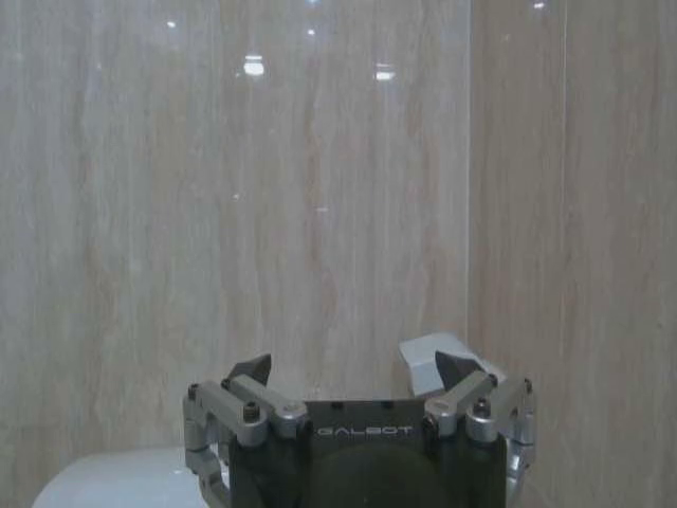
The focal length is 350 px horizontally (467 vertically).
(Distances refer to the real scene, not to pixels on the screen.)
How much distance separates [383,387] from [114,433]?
1.604 feet

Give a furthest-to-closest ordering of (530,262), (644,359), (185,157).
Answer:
(185,157), (530,262), (644,359)

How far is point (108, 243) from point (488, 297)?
0.67 m

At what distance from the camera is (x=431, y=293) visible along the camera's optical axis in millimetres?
649

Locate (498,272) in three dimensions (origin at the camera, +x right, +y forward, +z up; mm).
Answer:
(256, 556, -19)

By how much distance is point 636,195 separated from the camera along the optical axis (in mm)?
327

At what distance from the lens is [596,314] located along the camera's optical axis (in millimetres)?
370

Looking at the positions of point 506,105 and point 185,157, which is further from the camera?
point 185,157

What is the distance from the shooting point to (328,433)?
136 mm

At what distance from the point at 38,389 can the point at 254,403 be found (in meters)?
0.68

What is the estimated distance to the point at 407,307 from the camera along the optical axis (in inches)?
25.45

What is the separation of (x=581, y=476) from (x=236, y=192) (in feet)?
1.92

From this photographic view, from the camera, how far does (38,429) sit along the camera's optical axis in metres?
0.60

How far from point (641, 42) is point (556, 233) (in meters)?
0.17

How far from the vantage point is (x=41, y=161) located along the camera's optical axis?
0.59m

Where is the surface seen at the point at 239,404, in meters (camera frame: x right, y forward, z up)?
(-0.045, 0.151, -0.049)

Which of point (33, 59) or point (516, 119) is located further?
point (33, 59)

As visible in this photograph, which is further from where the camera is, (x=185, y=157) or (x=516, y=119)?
(x=185, y=157)

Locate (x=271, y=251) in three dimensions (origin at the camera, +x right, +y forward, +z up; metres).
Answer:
(-0.126, 0.623, 0.008)

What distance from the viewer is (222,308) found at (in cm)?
61.9

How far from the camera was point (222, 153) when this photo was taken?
24.12 inches

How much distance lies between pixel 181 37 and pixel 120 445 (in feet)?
1.82

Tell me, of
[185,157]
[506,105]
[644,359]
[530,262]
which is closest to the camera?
[644,359]
